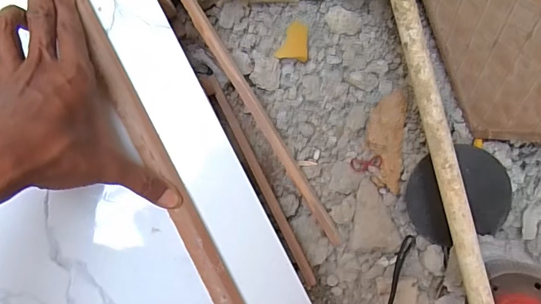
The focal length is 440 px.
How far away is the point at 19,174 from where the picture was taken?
9.59 inches

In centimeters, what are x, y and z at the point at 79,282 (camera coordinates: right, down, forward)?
(-15.5, 10.6, 35.5)

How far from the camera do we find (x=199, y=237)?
35.4 centimetres

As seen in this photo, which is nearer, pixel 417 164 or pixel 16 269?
pixel 16 269

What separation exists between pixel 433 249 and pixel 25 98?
381 mm

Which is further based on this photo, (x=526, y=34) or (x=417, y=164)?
(x=417, y=164)

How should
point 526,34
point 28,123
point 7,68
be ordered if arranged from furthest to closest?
point 526,34 > point 7,68 > point 28,123

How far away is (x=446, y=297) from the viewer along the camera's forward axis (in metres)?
0.446

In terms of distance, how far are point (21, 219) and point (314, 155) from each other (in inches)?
10.88

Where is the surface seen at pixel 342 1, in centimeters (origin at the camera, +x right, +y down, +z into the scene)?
(7.7, -16.0, 46.4)

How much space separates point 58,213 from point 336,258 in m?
0.270

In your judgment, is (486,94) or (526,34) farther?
(486,94)

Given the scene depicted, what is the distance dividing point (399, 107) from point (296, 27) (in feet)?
0.451

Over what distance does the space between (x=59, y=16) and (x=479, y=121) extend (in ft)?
1.236

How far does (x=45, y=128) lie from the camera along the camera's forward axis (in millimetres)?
264

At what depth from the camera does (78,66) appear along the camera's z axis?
0.991 ft

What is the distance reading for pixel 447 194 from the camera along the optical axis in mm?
374

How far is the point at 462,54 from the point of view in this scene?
0.397 meters

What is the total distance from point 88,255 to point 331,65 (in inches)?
11.87

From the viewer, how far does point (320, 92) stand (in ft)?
1.535

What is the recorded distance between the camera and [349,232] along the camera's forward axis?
1.487 feet

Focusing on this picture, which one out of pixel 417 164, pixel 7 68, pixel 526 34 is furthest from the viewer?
pixel 417 164

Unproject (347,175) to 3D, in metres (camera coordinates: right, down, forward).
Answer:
(0.080, 0.025, 0.456)
